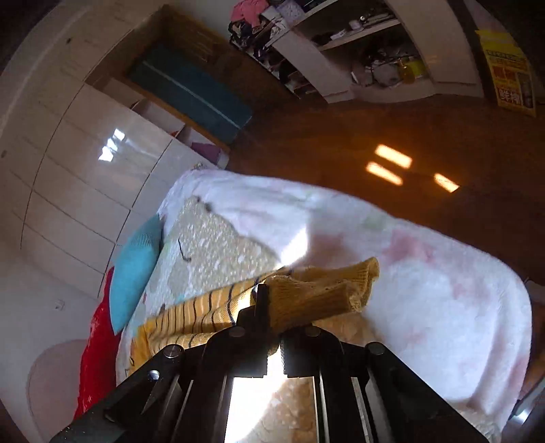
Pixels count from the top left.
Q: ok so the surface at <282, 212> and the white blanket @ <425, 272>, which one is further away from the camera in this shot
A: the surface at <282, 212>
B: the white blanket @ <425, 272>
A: A
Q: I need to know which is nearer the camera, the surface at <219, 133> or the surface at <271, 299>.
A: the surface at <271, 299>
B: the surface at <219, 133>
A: A
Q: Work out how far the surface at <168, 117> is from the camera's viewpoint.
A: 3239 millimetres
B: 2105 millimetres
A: B
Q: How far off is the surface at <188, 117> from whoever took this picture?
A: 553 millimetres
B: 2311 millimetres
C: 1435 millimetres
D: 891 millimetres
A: B
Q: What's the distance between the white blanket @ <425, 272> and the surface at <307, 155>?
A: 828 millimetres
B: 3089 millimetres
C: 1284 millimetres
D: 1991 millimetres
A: C
